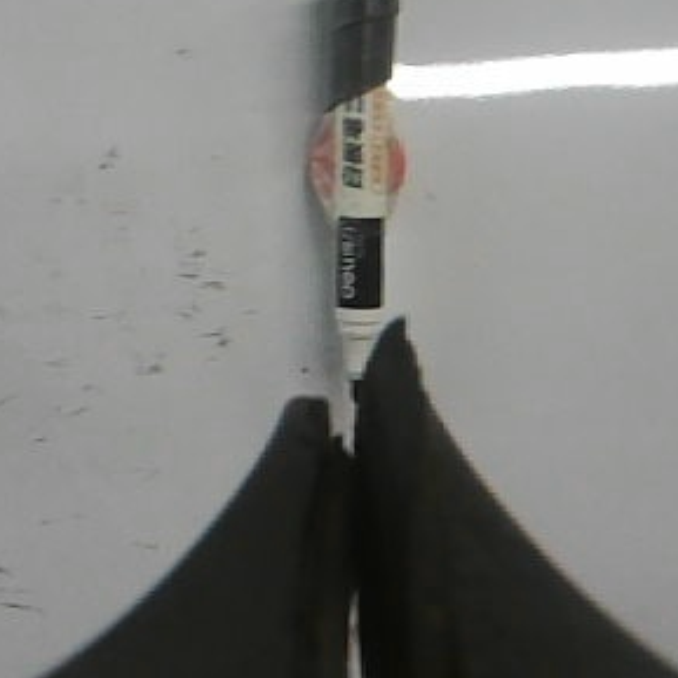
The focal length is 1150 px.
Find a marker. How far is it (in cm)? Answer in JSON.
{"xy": [357, 163], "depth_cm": 34.0}
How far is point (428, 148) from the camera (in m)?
0.366
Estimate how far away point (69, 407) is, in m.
0.366
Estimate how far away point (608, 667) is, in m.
0.072
